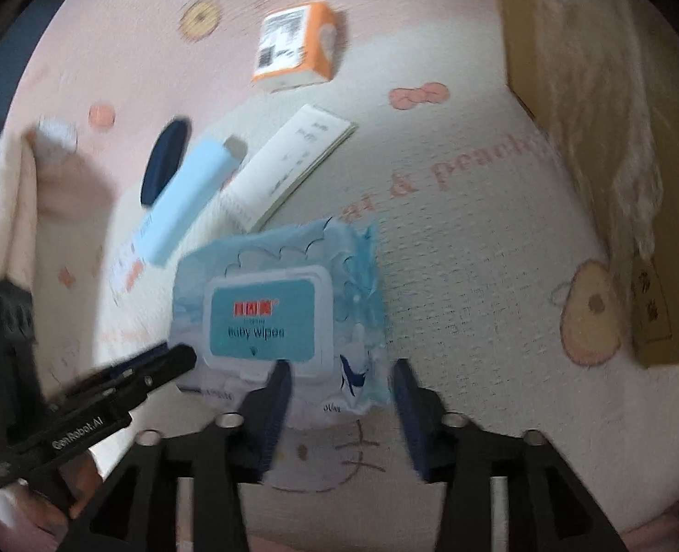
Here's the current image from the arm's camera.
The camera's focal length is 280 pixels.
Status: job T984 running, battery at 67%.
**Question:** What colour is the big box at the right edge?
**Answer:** The box at the right edge is brown.

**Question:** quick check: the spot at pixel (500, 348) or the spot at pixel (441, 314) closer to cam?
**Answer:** That's the spot at pixel (500, 348).

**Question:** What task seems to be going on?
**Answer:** The gripper seems to be reaching for a pack of baby wipes, perhaps to pick it up.

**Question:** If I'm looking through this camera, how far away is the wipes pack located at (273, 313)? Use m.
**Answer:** I'd estimate 0.143 m.

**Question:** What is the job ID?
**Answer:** T984

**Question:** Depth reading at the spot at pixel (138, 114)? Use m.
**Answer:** Depth: 0.339 m.

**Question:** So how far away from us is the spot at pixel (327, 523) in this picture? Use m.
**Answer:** Around 0.139 m.

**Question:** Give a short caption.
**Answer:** Gripper over baby wipes on a patterned mat

